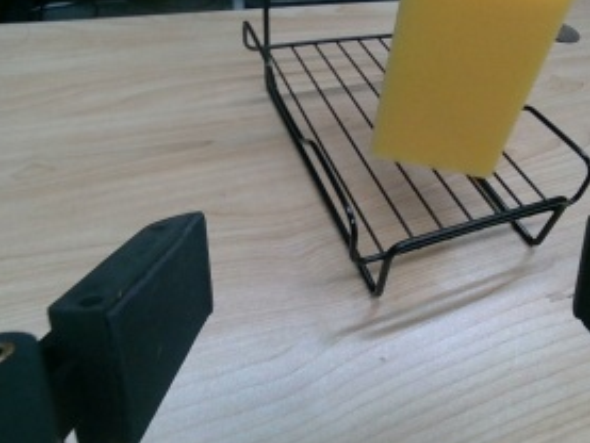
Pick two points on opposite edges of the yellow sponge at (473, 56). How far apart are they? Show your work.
True size ≈ 6.7 cm
Endpoints: (393, 40), (539, 70)
Size in pixels = √((539 - 393)² + (70 - 40)²) = 149 px
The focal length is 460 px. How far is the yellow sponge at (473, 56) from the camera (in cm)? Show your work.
Distance = focal length · true size / size in pixels = 460 · 6.7 / 149 = 20.7 cm
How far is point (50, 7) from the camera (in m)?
1.638
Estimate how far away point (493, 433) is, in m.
0.203
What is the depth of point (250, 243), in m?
0.254
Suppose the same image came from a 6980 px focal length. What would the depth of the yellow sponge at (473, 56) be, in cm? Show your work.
Distance = focal length · true size / size in pixels = 6980 · 6.7 / 149 = 313.9 cm
